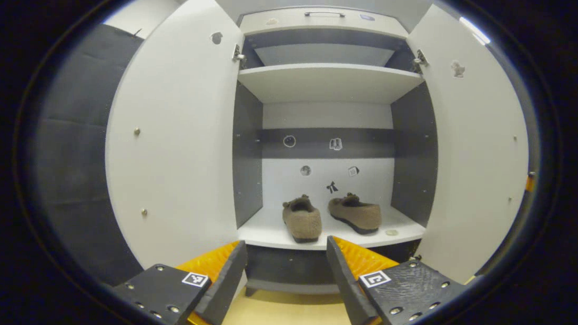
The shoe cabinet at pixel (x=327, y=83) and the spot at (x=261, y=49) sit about 0.258 metres from each other.
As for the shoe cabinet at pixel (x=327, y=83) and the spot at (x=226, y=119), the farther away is the shoe cabinet at pixel (x=327, y=83).
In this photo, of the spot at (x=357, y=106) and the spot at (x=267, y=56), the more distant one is the spot at (x=357, y=106).
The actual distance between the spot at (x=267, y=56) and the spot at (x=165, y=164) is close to 0.525 metres.
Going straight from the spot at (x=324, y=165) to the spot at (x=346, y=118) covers 0.211 metres.
